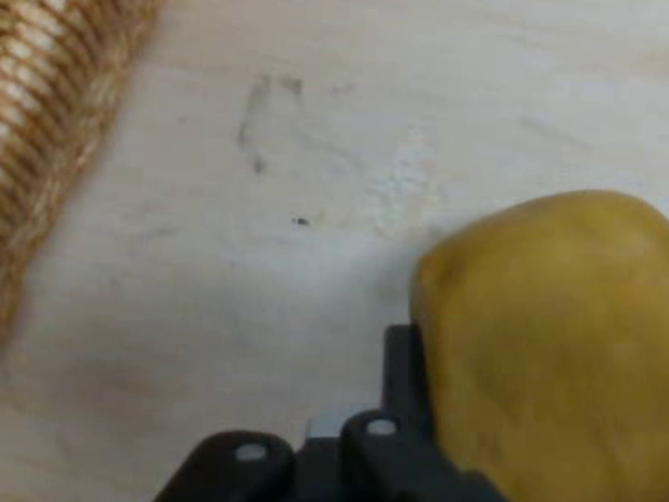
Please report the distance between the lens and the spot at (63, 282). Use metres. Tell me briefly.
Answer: Relative to the camera, the spot at (63, 282) sits at a depth of 0.230 m.
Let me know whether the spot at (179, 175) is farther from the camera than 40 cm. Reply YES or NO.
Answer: NO
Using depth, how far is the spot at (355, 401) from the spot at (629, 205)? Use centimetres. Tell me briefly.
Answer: The 3D distance between the spot at (355, 401) and the spot at (629, 205) comes to 6.8 cm.
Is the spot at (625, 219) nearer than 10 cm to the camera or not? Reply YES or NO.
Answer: NO
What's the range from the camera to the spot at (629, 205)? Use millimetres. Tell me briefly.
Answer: The distance from the camera to the spot at (629, 205) is 180 mm.
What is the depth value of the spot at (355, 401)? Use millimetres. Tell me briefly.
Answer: The camera sees the spot at (355, 401) at a depth of 217 mm.
